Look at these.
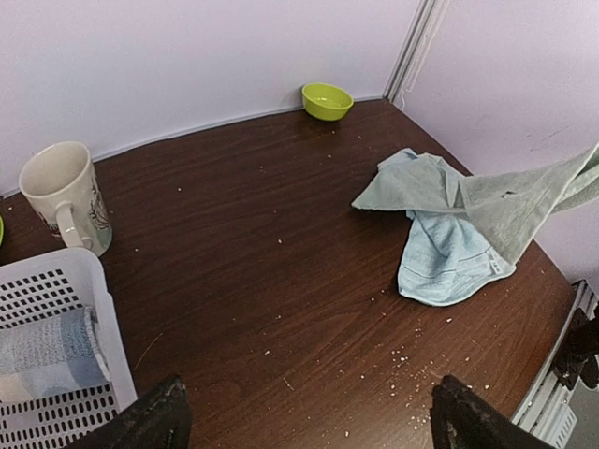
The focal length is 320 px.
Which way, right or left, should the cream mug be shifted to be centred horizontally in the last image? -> Right.
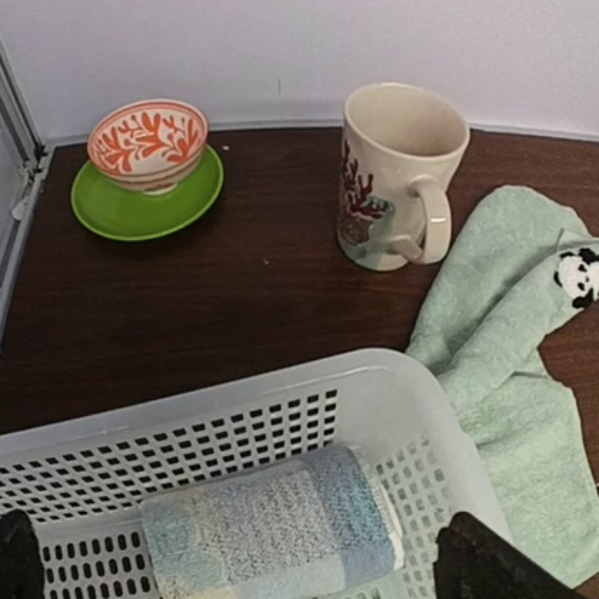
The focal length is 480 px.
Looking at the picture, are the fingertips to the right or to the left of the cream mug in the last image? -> Left.
